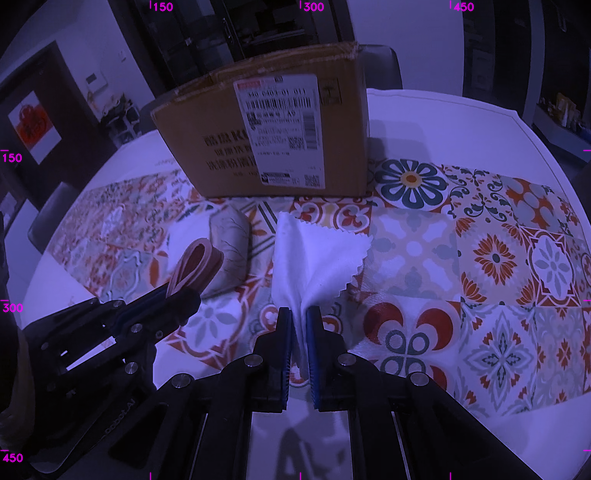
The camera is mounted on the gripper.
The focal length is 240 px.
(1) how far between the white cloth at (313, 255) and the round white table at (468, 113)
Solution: Approximately 18.3 in
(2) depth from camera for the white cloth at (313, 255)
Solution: Approximately 5.2 in
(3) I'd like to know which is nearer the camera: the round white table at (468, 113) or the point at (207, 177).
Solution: The point at (207, 177)
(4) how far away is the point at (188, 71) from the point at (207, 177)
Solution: Approximately 68.2 in
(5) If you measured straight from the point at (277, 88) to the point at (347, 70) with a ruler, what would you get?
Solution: Approximately 2.3 in
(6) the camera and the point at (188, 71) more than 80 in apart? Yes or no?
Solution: No
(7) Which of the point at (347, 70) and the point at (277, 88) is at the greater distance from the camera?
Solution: The point at (277, 88)
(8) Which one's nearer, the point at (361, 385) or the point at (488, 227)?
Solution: The point at (361, 385)
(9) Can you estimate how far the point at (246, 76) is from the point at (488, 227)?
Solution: Approximately 10.7 in
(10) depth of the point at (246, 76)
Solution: Approximately 6.3 in
